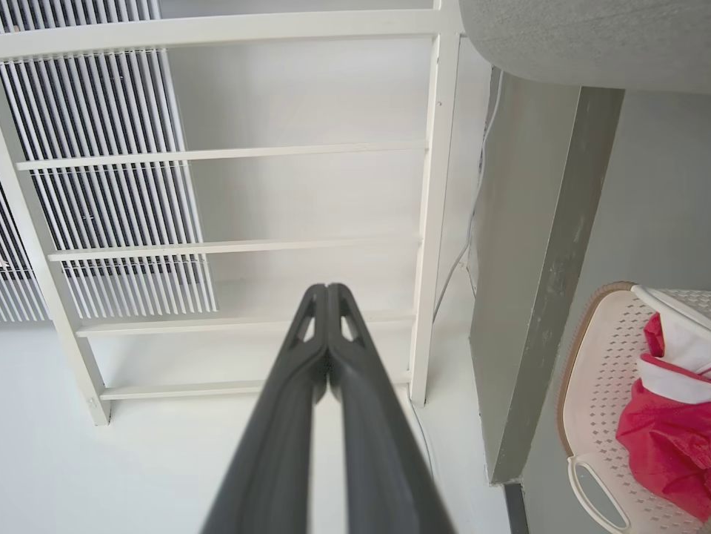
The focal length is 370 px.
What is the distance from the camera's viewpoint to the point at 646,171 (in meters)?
0.542

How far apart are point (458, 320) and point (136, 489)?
37.72 inches

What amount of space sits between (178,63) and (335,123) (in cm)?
39.5

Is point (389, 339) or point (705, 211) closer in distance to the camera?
point (705, 211)

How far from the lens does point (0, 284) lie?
35.23 inches

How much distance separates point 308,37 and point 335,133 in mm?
313

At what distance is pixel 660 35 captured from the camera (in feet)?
0.600

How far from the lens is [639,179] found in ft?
1.818

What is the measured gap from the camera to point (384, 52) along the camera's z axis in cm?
84.6

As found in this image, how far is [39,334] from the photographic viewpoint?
0.961 m

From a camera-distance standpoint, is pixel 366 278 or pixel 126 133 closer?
pixel 126 133

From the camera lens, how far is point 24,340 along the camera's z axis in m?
0.950

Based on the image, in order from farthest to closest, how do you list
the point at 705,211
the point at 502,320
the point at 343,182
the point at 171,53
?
the point at 343,182 > the point at 502,320 > the point at 171,53 > the point at 705,211

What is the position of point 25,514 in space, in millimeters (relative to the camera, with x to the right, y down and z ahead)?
(-825, 625, 789)

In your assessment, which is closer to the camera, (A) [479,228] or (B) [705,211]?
(B) [705,211]

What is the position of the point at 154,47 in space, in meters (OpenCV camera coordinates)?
(-0.348, -0.382, 0.585)

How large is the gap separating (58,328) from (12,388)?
1.188ft

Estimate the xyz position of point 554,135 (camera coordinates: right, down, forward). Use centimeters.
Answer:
(33.1, -21.9, 63.0)

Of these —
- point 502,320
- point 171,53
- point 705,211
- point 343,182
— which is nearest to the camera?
point 705,211

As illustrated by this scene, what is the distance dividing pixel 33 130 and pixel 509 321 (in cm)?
105.5

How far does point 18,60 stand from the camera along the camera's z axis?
0.574 m

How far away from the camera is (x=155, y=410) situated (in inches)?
36.40

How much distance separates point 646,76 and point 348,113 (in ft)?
2.453
